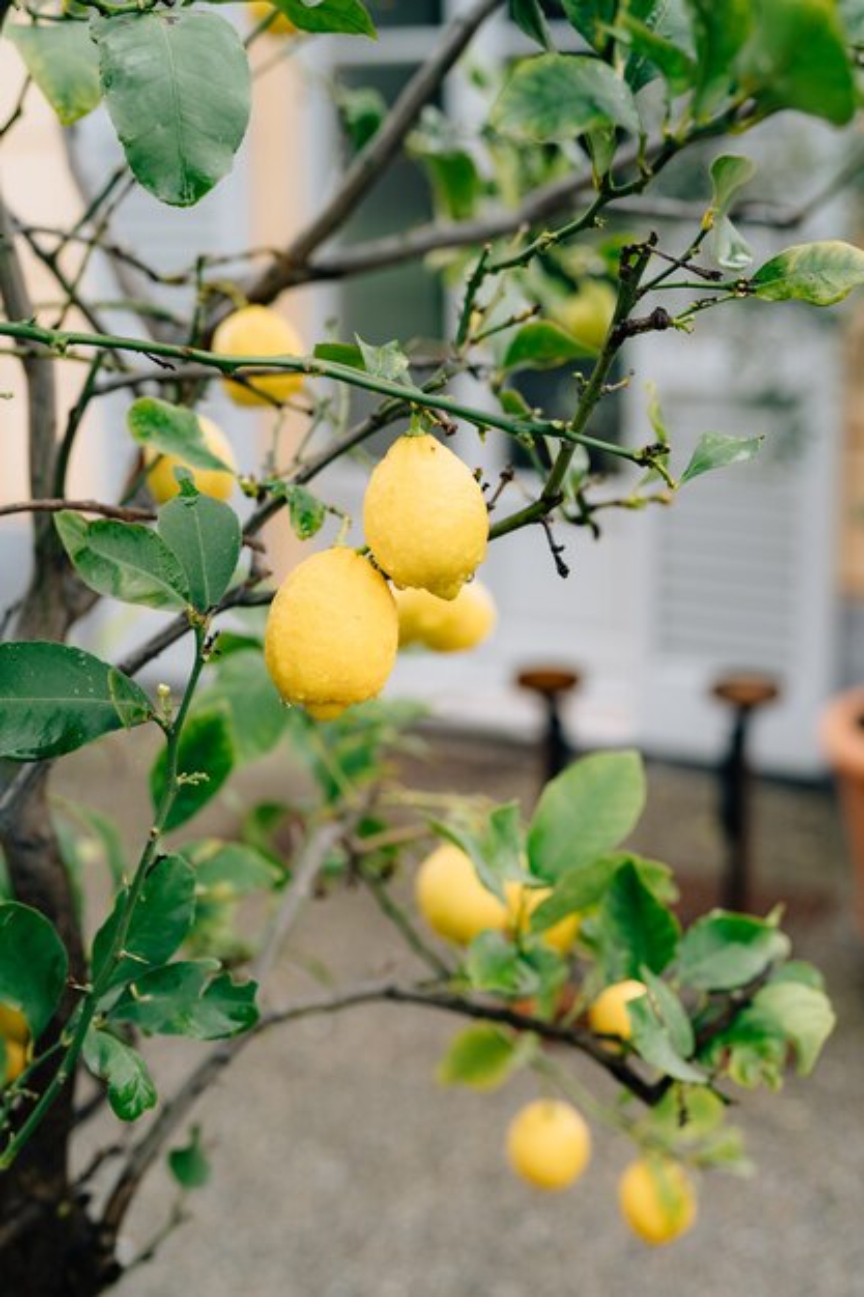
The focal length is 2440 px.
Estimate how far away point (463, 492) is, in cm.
120.9
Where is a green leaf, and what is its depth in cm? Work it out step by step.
Position in the image: (175, 98)
Edges: (156, 13), (197, 199)
Span in pixels = √((197 - 156)² + (199 - 13)²) = 190 px
True span ≈ 8.7 cm
Depth = focal length · true span / span in pixels = 2440 · 8.7 / 190 = 111.7 cm
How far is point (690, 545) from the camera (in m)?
5.963
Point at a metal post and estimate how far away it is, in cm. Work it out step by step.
Position in the image: (738, 782)
Edges: (732, 908), (744, 676)
Span in pixels = √((744 - 732)² + (908 - 676)²) = 232 px
True span ≈ 44.3 cm
Depth = focal length · true span / span in pixels = 2440 · 44.3 / 232 = 465.9 cm
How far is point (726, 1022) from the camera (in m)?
1.467
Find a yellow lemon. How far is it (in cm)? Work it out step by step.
Position in the image: (332, 632)
Edges: (318, 717), (344, 550)
Span in pixels = √((344 - 318)² + (717 - 550)²) = 169 px
True span ≈ 8.7 cm
Depth = focal length · true span / span in pixels = 2440 · 8.7 / 169 = 125.6 cm
